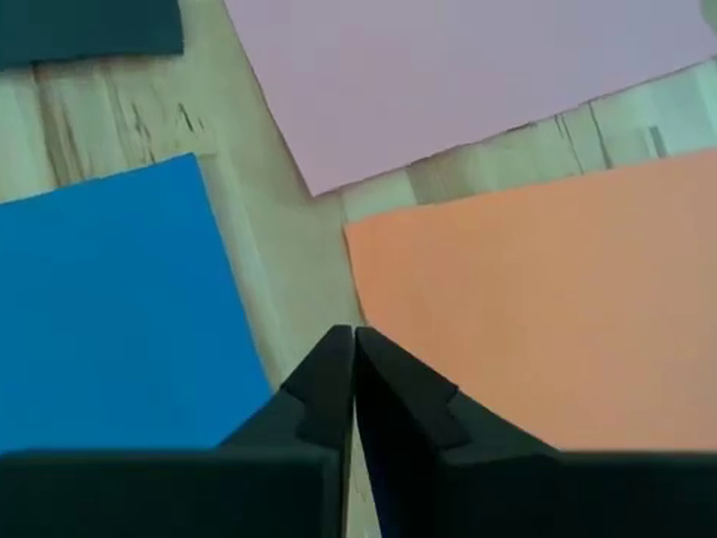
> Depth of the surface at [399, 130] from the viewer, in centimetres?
26.2 cm
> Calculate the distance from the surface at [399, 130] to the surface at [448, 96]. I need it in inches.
1.5 in
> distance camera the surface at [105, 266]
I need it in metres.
0.206 m
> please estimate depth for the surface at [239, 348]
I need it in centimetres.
21.7 cm
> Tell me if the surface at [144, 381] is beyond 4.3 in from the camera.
Yes
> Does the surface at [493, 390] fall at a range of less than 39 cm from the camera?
Yes
